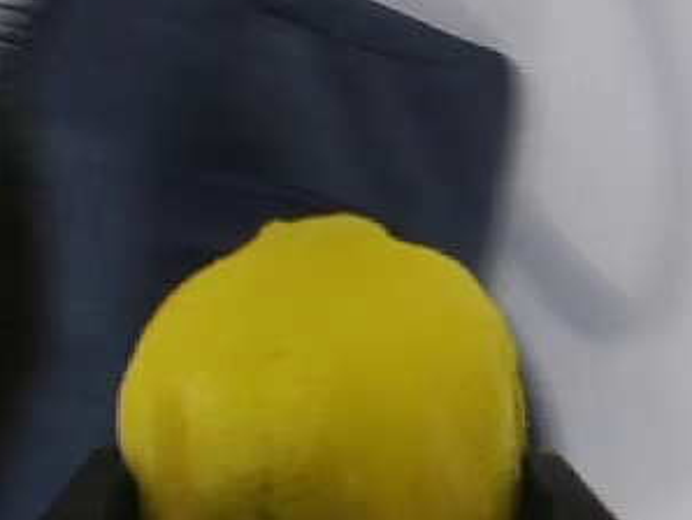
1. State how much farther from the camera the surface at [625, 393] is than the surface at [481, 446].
Around 0.247 meters deeper.
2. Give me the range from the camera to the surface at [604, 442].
It's roughly 0.358 meters from the lens.
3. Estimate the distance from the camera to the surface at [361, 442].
About 0.104 meters from the camera.
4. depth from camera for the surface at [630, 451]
Somewhere near 0.353 meters.
